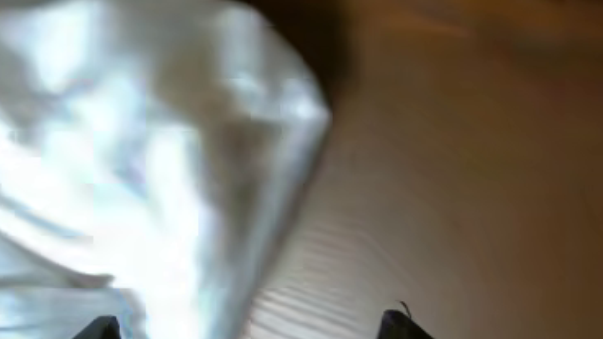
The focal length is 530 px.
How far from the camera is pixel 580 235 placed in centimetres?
21.8

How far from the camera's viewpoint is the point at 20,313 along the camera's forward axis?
0.689 ft

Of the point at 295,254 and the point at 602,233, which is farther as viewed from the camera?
the point at 295,254

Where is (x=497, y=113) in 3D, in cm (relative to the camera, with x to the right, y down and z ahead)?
(7.7, -2.2, 22.0)

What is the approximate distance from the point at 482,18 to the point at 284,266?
5.33 inches

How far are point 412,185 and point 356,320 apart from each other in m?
0.066

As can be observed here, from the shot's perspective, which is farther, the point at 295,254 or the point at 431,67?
the point at 295,254

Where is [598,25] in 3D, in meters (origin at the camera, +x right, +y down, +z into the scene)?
(0.110, -0.054, 0.208)

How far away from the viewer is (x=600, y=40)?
8.20 inches

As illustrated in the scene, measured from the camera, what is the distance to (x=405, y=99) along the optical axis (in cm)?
22.8

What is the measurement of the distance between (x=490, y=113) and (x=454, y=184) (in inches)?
1.25

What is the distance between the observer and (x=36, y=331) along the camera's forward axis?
211 mm

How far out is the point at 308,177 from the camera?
241mm

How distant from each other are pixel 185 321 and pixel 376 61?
5.19 inches

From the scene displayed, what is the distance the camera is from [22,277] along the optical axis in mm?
209

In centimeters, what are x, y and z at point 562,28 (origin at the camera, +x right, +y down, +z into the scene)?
(9.8, -5.4, 21.1)

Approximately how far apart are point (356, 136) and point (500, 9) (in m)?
0.075

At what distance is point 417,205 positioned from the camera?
9.14 inches

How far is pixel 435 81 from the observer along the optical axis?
0.224 metres

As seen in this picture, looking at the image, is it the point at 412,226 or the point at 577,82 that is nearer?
the point at 577,82

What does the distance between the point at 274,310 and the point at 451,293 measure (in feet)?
0.263
